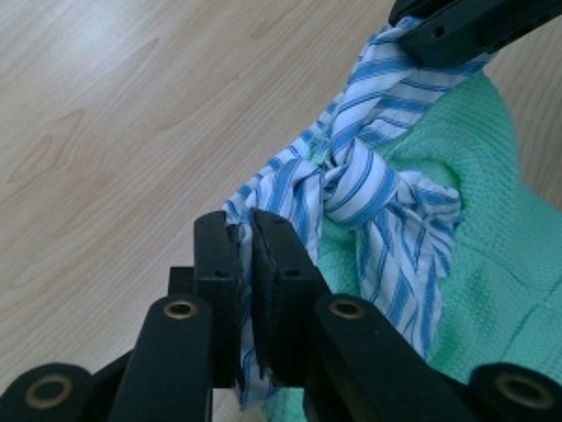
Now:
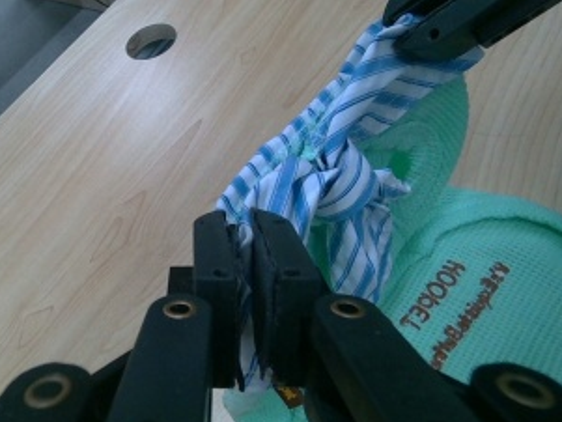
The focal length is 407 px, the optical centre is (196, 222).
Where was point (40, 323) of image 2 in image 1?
out of view
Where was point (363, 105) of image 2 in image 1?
moved
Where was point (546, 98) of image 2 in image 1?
[517, 66]
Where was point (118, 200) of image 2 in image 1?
[49, 116]
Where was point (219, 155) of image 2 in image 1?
[174, 80]
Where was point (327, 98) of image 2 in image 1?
moved
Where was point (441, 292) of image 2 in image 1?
hidden
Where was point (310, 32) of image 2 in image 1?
out of view
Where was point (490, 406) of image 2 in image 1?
on the gripper
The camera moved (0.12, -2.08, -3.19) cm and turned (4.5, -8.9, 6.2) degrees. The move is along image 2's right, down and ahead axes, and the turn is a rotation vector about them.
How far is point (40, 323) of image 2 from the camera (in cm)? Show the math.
In image 1: out of view, so can't triangulate
Estimated depth ≈ 25.8 cm
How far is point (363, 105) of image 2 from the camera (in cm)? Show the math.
In image 1: it moved, so can't triangulate
Estimated depth ≈ 10.9 cm
